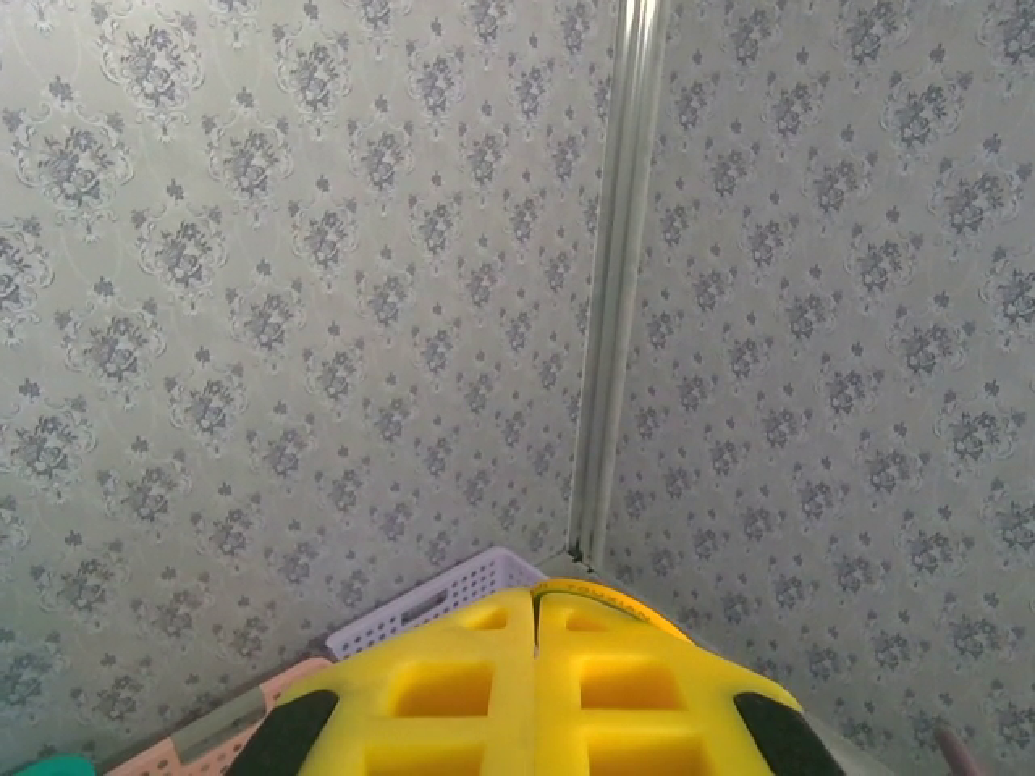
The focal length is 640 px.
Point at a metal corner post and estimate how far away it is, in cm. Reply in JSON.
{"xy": [641, 76], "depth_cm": 70.6}
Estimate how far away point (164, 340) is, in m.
0.493
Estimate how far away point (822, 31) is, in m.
0.575
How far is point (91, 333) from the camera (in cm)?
45.8
